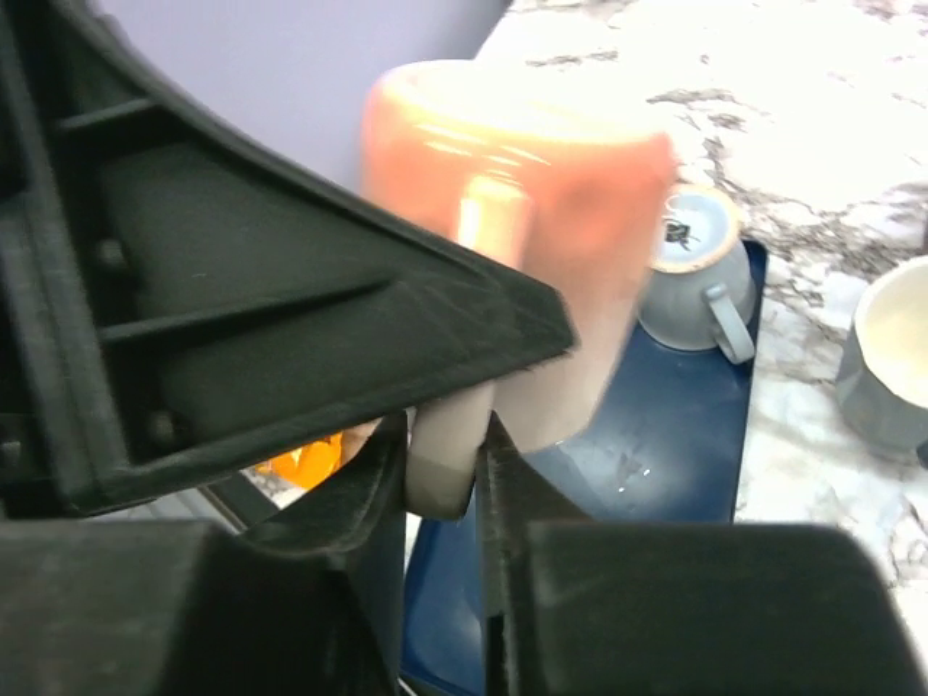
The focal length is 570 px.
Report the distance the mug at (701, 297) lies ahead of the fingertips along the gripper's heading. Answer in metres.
Still 0.178m.
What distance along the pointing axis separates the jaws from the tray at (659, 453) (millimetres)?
I'd say 120mm.
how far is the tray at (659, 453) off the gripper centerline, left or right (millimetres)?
141mm right.
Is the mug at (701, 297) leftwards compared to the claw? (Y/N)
N
